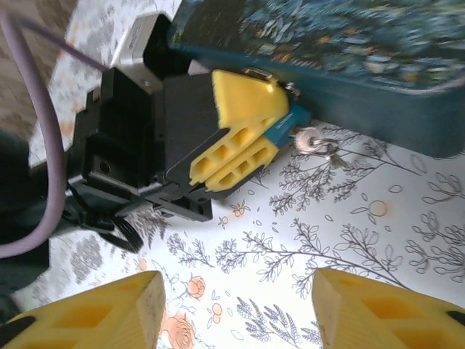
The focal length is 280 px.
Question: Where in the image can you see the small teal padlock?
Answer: x=282, y=128

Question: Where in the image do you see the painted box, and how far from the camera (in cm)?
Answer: x=327, y=58, 11.1 cm

